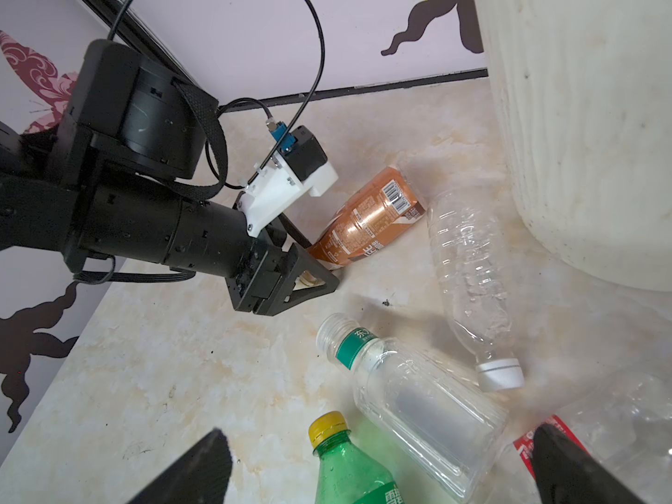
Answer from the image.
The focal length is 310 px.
After rotating this photo by 180 degrees, is the yellow cap at pixel <329, 423> to the right or left of the white cap at pixel <499, 373>?
=> Right.
Which arrow key, right or left, moves a cursor on this image from the yellow cap at pixel <329, 423> toward the white cap at pixel <499, 373>?
=> Right.
